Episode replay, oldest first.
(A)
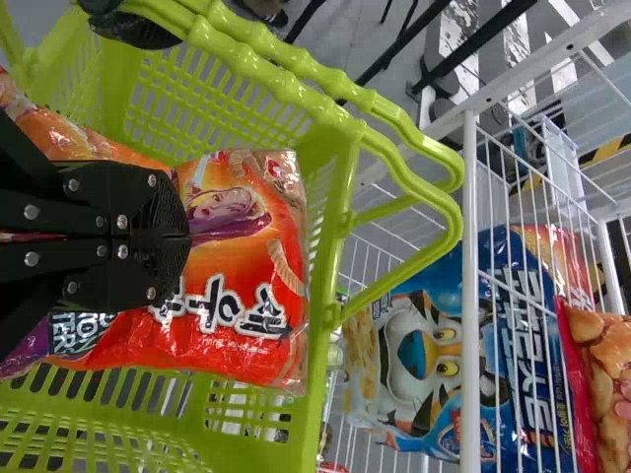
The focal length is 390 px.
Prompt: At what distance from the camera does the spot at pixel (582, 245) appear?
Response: 458 mm.

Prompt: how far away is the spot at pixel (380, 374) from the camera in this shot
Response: 473 mm.

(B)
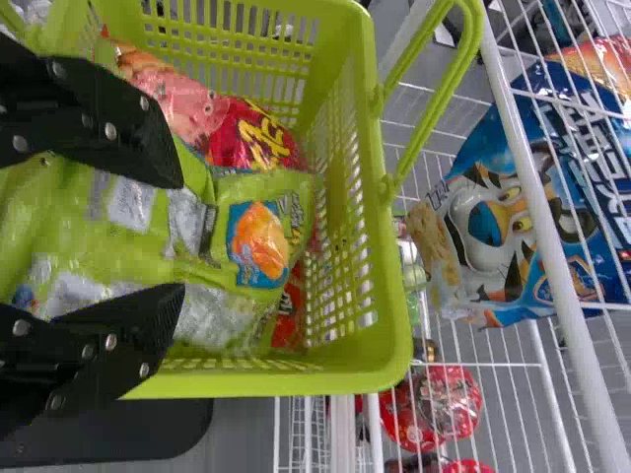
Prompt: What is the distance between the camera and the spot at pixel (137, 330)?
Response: 139 mm.

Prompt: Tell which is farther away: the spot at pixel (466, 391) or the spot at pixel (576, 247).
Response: The spot at pixel (466, 391).

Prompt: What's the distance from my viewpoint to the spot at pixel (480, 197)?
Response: 446 mm.

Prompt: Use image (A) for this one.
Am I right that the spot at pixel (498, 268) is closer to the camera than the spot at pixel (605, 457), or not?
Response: Nope.

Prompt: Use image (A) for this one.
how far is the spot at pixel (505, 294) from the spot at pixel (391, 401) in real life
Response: 179 mm.

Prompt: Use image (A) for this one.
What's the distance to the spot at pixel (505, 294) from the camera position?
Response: 423 mm.

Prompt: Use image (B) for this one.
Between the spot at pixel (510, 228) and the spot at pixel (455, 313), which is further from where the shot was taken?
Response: The spot at pixel (455, 313).

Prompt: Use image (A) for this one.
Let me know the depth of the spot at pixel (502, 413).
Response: 378 mm.

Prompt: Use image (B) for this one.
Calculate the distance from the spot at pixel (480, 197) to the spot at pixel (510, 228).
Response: 52 mm.

